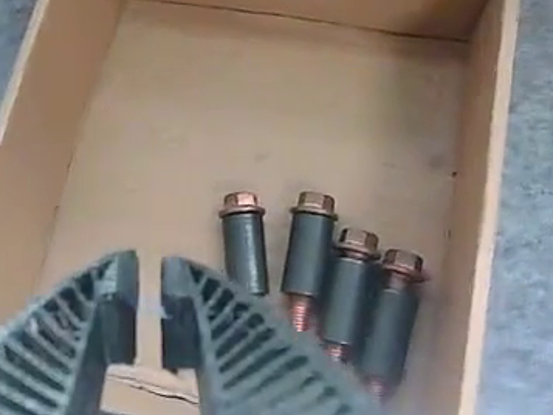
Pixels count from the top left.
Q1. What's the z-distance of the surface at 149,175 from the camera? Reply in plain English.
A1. It's about 33.8 centimetres away.

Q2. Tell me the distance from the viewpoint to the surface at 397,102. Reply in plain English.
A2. The surface at 397,102 sits about 32.8 centimetres away.

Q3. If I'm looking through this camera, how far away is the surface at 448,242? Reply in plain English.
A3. It's 30.7 centimetres away.

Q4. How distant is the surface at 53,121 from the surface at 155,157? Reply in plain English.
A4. roughly 5.1 centimetres

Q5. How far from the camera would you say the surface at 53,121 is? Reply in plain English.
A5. The depth is 32.2 centimetres.

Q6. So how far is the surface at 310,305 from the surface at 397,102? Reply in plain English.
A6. Close to 10.3 centimetres.

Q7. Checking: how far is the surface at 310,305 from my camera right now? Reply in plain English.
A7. It's 30.4 centimetres away.

